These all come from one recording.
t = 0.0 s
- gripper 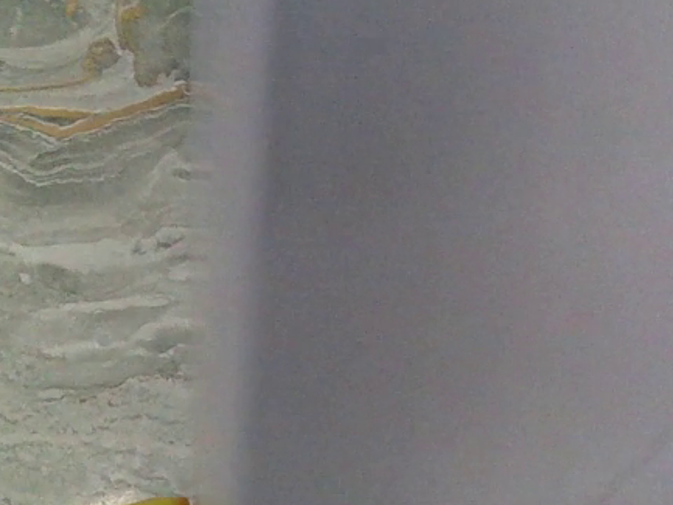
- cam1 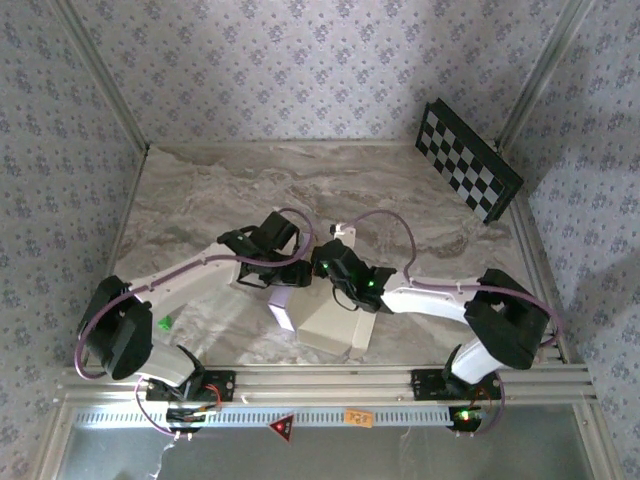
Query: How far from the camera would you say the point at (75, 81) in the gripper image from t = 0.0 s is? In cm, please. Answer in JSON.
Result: {"value_cm": 15.0}
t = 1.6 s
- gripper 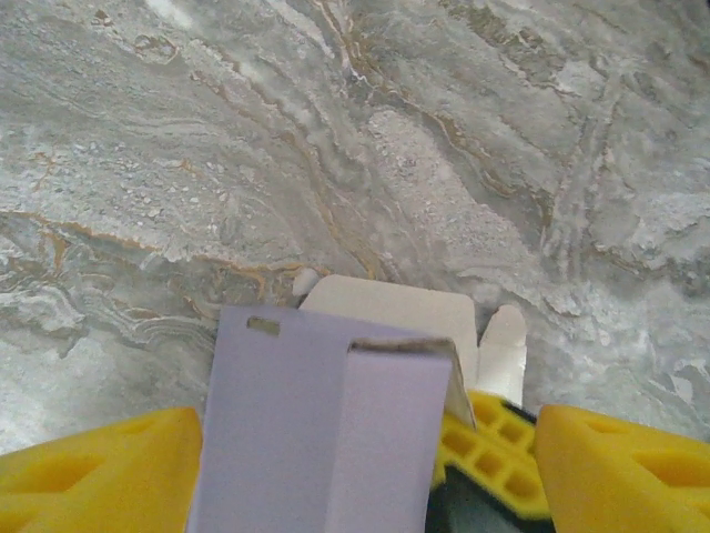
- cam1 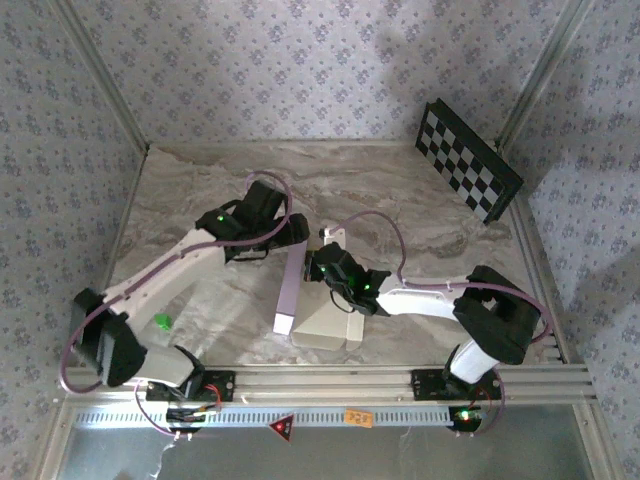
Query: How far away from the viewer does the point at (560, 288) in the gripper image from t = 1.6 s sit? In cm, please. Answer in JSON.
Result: {"value_cm": 34.5}
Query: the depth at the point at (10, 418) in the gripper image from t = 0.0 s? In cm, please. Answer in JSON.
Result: {"value_cm": 15.2}
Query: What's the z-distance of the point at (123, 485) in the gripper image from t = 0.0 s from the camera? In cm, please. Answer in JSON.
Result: {"value_cm": 16.2}
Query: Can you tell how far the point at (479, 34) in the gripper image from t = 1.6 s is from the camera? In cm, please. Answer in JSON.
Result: {"value_cm": 32.9}
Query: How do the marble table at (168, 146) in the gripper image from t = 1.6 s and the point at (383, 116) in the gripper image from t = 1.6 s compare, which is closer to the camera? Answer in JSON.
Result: {"value": "marble table at (168, 146) in the gripper image from t = 1.6 s"}
